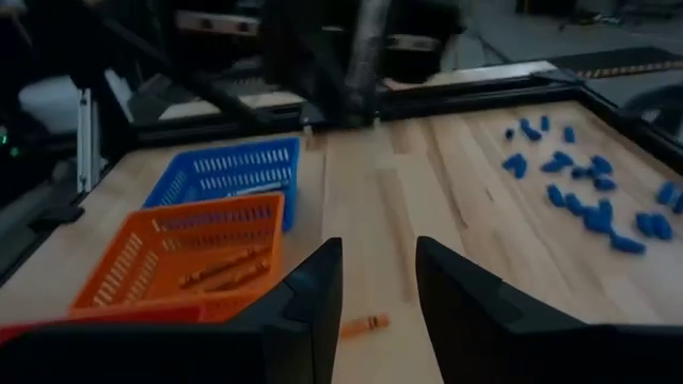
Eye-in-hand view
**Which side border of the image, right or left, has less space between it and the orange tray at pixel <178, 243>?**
left

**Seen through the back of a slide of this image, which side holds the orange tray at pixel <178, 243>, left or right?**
right

